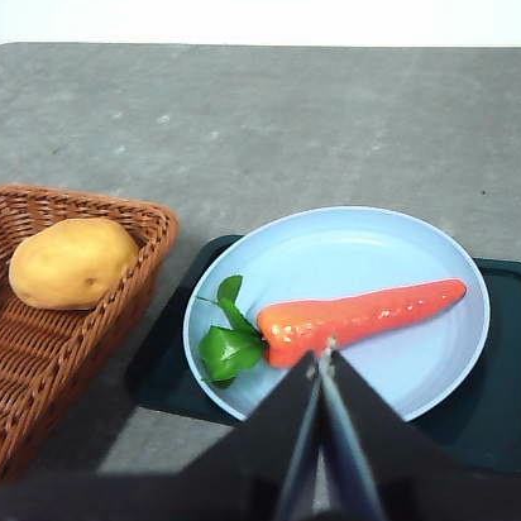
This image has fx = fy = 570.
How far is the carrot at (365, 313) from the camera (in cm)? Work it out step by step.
Physical size ≈ 13.7 cm
Endpoints: (265, 339), (466, 287)
Apparent size = sqrt((466 - 265)^2 + (339 - 287)^2) = 208 px
Distance from the camera = focal length * physical size / apparent size = 570 * 13.7 / 208 = 37.5 cm
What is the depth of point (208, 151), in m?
0.596
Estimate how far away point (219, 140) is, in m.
0.608
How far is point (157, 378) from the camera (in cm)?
38.0
